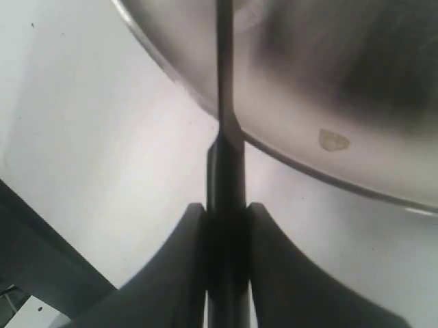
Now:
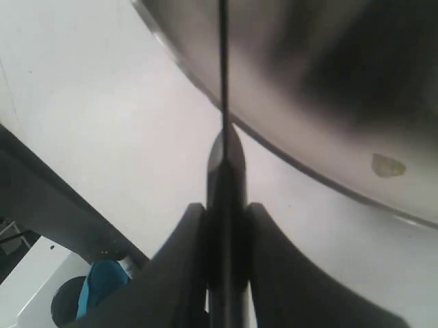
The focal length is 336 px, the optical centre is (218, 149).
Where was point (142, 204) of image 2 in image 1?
[122, 240]
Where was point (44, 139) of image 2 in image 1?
[31, 181]
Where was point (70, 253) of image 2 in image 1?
[58, 314]
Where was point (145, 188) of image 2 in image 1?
[125, 222]
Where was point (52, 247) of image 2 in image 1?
[40, 308]
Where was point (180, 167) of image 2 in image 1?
[157, 197]
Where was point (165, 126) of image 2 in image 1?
[142, 157]
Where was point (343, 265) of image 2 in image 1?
hidden
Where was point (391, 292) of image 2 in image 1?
hidden
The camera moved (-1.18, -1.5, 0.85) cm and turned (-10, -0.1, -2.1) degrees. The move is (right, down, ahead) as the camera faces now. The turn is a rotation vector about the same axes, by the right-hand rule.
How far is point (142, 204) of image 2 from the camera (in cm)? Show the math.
Same point in image 1: (122, 240)
Lens distortion: small
Corrected for the turn = (122, 240) rotated by (10, 0.1, 2.1) degrees = (123, 176)
Disparity in y = 176 - 204 = -28 px
Pixels from centre = 176 - 149 = 27 px
Depth = (focal length · move down - pixels from centre · move ahead) / disparity = (336 · (-1.5) - 27 · 0.85) / (-28) = (-504 - 22.95) / (-28) = -526.95 / (-28) = 18.8 cm
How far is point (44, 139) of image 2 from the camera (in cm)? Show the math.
Same point in image 1: (31, 181)
Lens distortion: small
Corrected for the turn = (31, 181) rotated by (10, 0.1, 2.1) degrees = (32, 115)
Disparity in y = 115 - 139 = -24 px
Pixels from centre = 115 - 149 = -34 px
Depth = (focal length · move down - pixels from centre · move ahead) / disparity = (336 · (-1.5) - (-34) · 0.85) / (-24) = (-504 - (-28.9)) / (-24) = -475.1 / (-24) = 19.8 cm
